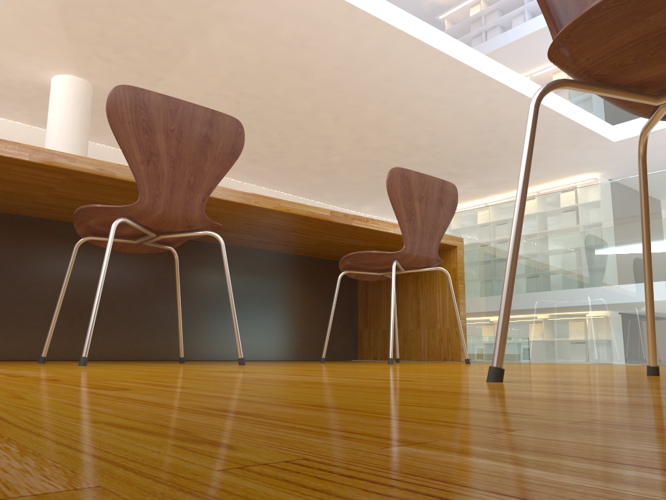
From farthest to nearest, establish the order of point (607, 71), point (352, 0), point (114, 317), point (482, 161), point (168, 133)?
point (482, 161), point (352, 0), point (114, 317), point (168, 133), point (607, 71)

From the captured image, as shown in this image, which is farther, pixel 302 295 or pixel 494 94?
pixel 494 94

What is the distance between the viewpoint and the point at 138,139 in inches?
57.2

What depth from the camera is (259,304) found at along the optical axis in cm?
291

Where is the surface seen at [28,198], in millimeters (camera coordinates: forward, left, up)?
(2011, 1062, 180)

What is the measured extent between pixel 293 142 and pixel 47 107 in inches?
122

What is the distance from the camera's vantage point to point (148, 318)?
2.53 m

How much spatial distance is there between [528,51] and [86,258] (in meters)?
8.45

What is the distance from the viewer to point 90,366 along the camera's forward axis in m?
1.27

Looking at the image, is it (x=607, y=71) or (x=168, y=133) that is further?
(x=168, y=133)

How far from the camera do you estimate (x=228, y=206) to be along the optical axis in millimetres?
2097

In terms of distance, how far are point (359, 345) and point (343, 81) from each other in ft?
12.9

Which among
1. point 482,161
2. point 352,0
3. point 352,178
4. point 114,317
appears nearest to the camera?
point 114,317

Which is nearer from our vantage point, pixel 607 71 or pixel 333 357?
pixel 607 71

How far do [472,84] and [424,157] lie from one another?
2114 millimetres

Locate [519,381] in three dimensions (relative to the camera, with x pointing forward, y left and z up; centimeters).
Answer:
(63, -20, -14)

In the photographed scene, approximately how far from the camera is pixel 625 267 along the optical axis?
2.37m

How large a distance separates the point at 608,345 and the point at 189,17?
4598mm

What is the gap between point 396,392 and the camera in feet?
1.40

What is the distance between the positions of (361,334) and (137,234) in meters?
1.89

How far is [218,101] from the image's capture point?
272 inches

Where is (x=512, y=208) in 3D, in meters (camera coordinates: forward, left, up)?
(2.77, -0.86, 0.20)

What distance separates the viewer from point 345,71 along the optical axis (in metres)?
6.19
